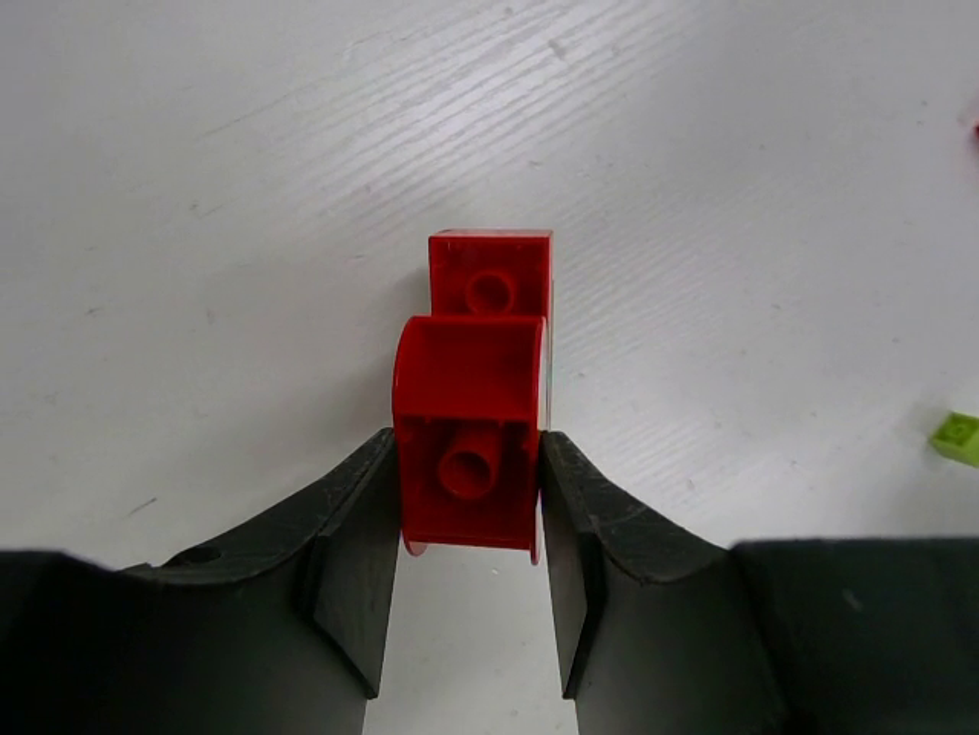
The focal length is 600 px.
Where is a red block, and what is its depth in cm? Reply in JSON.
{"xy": [467, 371], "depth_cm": 13.8}
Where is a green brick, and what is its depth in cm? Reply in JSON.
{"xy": [956, 437], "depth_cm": 24.2}
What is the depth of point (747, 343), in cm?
22.8
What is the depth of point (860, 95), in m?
0.221
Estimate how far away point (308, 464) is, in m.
0.205
